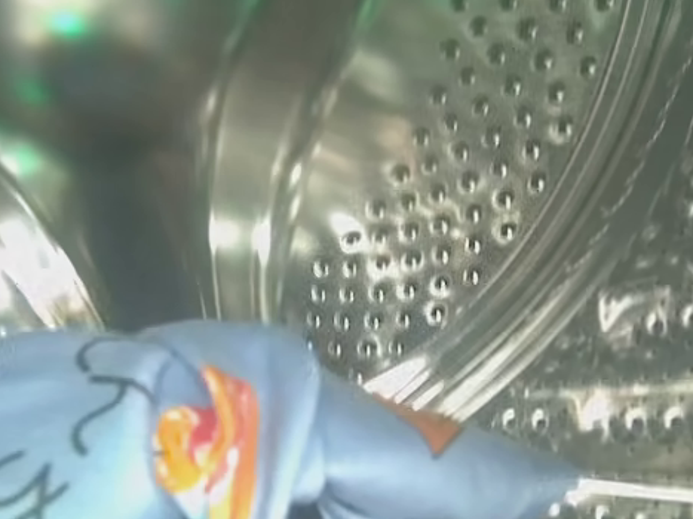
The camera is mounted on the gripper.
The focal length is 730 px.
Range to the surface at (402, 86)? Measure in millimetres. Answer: Seen from the camera, the surface at (402, 86) lies at a depth of 335 mm.
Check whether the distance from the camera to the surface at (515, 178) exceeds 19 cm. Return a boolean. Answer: True
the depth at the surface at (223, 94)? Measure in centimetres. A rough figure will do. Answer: In this image, the depth of the surface at (223, 94) is roughly 30 cm.
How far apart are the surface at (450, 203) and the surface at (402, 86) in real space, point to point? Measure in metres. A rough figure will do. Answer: The distance separating the surface at (450, 203) and the surface at (402, 86) is roughly 0.06 m.
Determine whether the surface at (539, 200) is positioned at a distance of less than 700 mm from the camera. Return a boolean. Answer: True
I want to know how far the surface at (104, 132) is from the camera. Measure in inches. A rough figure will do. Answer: The estimated depth of the surface at (104, 132) from the camera is 11 in.
